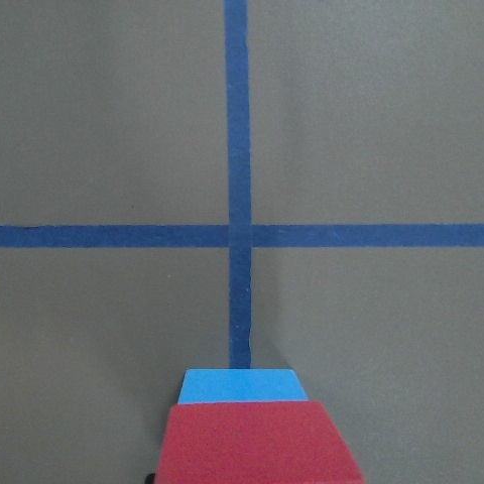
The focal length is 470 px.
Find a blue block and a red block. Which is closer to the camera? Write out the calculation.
Blue block: at (206, 385), depth ≈ 19.4 cm
Red block: at (263, 443), depth ≈ 13.5 cm
Depths: 13.5 < 19.4
Answer: red block
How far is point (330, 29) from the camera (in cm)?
20.3
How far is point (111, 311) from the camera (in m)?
0.21
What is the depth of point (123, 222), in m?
0.21
